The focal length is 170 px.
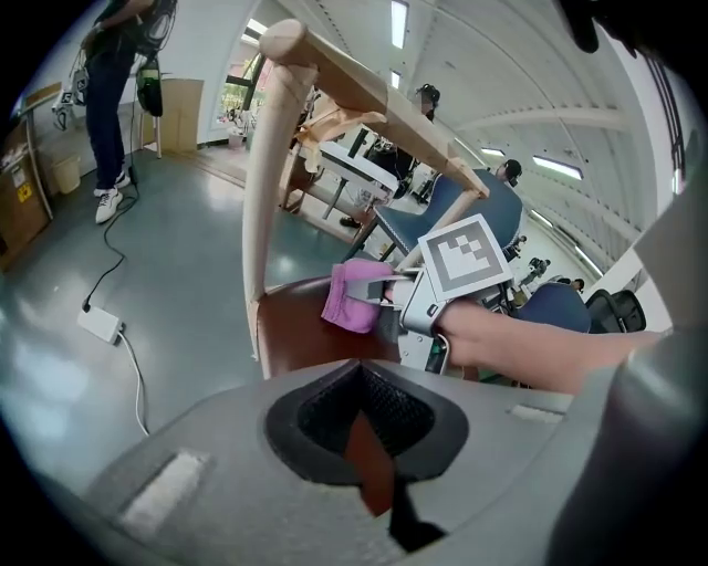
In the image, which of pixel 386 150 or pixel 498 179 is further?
pixel 386 150

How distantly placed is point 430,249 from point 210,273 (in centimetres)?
75.9

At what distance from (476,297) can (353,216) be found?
112.1 centimetres

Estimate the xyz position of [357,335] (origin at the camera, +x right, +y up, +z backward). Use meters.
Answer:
(0.001, -0.080, -0.240)

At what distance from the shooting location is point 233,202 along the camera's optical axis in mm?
830

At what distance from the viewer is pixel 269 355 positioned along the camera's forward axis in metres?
0.171

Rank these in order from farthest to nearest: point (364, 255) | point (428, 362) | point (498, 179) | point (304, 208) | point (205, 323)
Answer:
1. point (304, 208)
2. point (364, 255)
3. point (498, 179)
4. point (205, 323)
5. point (428, 362)

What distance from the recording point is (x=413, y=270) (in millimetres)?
154

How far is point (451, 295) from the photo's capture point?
12.0cm

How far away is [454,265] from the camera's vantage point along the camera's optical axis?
124 mm

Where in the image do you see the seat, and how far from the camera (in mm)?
(297, 331), 204 mm

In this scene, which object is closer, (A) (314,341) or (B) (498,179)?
(A) (314,341)

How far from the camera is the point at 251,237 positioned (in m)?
0.139

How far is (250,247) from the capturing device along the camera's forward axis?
0.484 ft

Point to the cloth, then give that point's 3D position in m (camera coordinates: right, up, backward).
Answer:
(356,316), at (0.000, -0.048, -0.224)

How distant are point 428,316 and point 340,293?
136 mm

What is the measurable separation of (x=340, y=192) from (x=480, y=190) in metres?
0.960

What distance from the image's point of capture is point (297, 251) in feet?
2.765

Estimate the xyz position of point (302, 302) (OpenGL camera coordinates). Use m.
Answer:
(-0.078, -0.030, -0.232)
